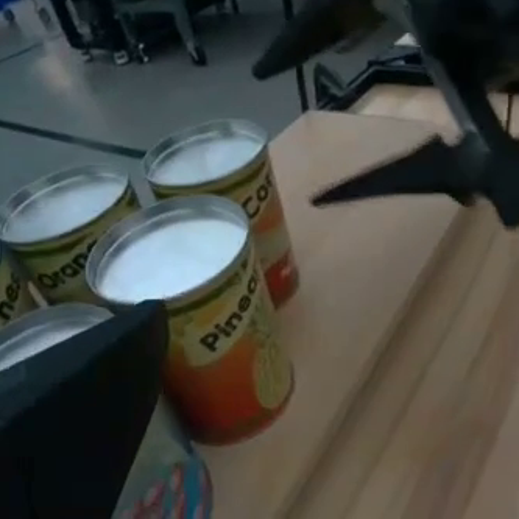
<question>After a 4 cm push forward along its pointing axis, is the end effector still shy of the pineapple can at 200,295?
(A) Yes (B) No</question>
<answer>(A) Yes</answer>
<question>Relative to my gripper, is the pineapple can at 200,295 on the left or the right?
(A) left (B) right</question>
<answer>(A) left</answer>
